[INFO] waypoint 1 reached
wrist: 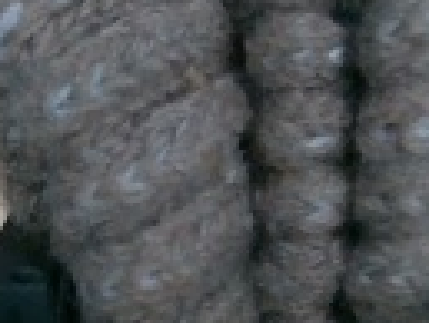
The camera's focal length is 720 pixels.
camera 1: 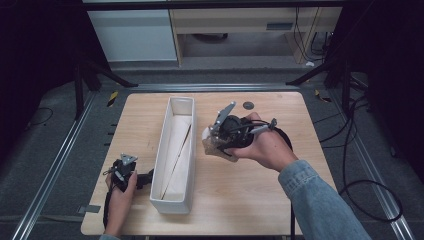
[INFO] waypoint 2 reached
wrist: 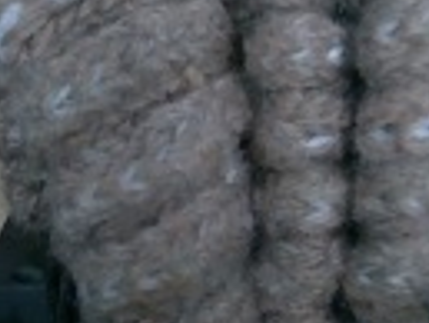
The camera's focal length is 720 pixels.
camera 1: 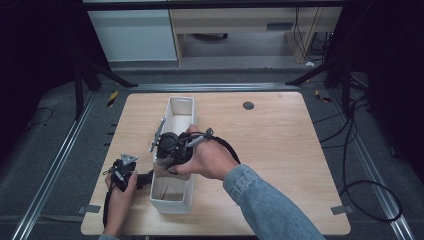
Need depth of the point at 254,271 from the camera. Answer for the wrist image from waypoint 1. About 80 mm
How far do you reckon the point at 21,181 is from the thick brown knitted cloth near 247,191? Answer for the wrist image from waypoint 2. About 25 mm
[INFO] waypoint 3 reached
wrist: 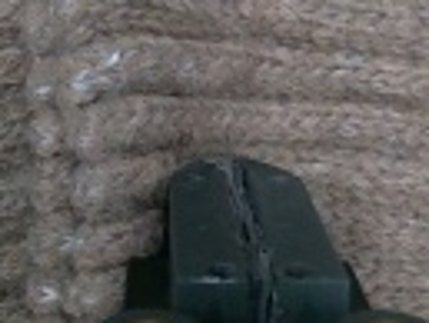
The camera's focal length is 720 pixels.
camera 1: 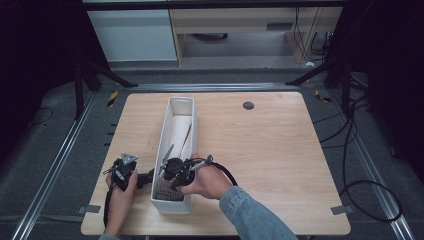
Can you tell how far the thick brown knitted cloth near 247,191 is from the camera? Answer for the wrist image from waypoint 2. About 81 mm
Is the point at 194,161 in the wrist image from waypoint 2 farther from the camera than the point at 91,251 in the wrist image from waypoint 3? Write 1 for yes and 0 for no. 0
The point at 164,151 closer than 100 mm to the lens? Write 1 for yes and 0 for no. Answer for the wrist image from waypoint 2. 1
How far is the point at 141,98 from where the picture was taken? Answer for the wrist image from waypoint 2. About 75 mm
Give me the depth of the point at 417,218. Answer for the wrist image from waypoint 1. About 78 mm
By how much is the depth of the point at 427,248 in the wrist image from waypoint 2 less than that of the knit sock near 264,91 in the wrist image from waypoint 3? 31 mm
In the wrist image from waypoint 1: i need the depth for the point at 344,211 About 79 mm
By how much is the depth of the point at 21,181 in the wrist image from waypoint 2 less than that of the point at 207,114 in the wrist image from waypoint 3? 28 mm
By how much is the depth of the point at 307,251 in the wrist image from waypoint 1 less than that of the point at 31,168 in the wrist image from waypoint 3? 24 mm
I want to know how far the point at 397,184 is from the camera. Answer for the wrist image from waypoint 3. About 121 mm
